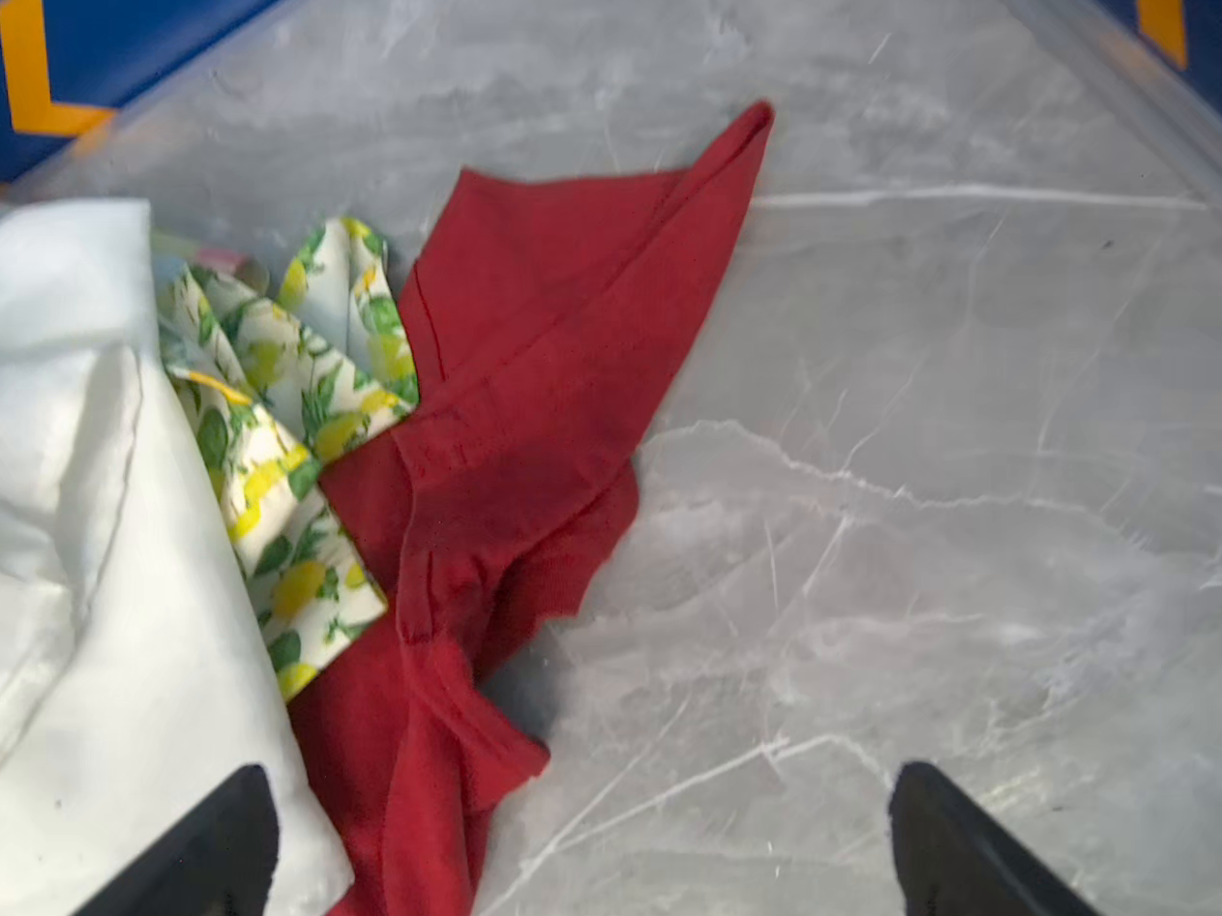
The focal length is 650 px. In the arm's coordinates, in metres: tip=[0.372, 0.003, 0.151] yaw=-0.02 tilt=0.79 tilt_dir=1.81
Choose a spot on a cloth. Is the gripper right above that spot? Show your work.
Cloth: pixel (561, 287)
Going straight down, the gripper lands at: (678, 699)
Offset right in the image ≈ -0.041 m
Offset up in the image ≈ 0.150 m
Image right, in the arm's axes = (cos(yaw), sin(yaw)) = (cos(-0.02), sin(-0.02)) = (1.000, -0.020)
Image up, in the arm's axes = (-sin(yaw), cos(yaw)) = (0.020, 1.000)
Move = offset right · image right + offset up · image up = -0.041 · (1.000, -0.020) + 0.150 · (0.020, 1.000) = (-0.038, 0.151) m
Goal = tip + move = (0.372, 0.003) + (-0.038, 0.151) = (0.334, 0.154) m
Distance to move = √((-0.038)² + 0.151²) = 0.156 m
Lined up (within 0.02 m)? 0.156 ≥ 0.02, so no
